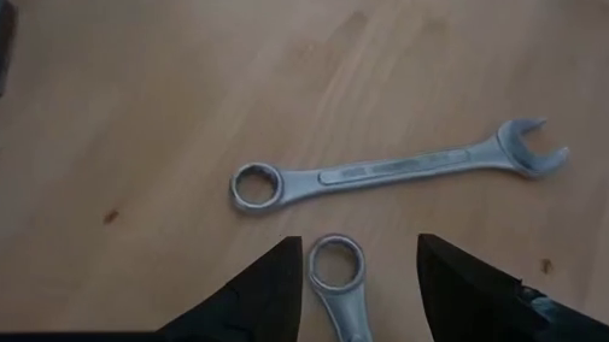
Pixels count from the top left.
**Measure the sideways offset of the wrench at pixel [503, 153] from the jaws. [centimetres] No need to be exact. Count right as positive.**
+7

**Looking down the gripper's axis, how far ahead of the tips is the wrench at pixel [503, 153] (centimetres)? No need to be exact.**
7

